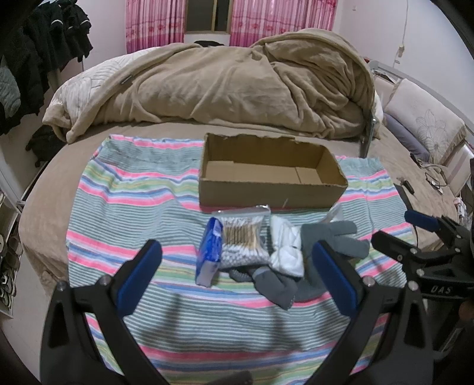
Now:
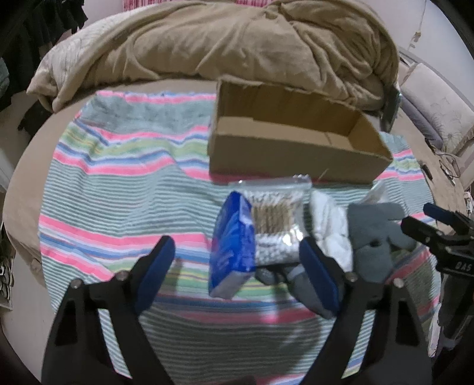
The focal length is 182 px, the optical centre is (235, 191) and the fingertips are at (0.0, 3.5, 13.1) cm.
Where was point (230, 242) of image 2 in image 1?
[206, 247]
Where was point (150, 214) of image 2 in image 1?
[158, 233]
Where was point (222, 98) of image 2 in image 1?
[208, 147]
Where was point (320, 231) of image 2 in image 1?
[277, 245]
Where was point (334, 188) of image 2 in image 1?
[296, 213]
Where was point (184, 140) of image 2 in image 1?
[181, 180]
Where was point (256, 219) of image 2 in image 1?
[228, 236]
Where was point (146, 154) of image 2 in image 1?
[153, 190]
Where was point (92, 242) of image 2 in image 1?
[113, 252]
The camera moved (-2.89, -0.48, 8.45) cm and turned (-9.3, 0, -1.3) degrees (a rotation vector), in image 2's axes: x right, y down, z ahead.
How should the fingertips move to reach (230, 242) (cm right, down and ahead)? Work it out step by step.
Match in image 1: (206, 247)
Lens distortion: too large to triangulate
Depth by eye ≈ 11.2 cm
Right of the camera = (x − centre x) × depth / focal length = (230 − 235) × 11.2 / 182 = -0.3 cm
Down from the camera = (y − centre y) × depth / focal length = (242 − 191) × 11.2 / 182 = 3.1 cm
Offset = (right, down, depth) − fingertips = (-0.3, 3.1, 11.2) − (0.0, 3.5, 13.1) = (-0.3, -0.4, -1.9) cm
Would the fingertips close on that exact spot? yes
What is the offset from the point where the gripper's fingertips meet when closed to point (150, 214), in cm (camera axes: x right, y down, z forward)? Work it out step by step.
Match in image 1: (158, 233)
Lens distortion: too large to triangulate
Depth by eye ≈ 17.1 cm
Right of the camera ≈ -8.7 cm
Down from the camera ≈ 2.4 cm
Offset = (right, down, depth) − fingertips = (-8.7, 2.4, 17.1) − (0.0, 3.5, 13.1) = (-8.7, -1.1, 4.0) cm
Would the fingertips close on that exact spot? no
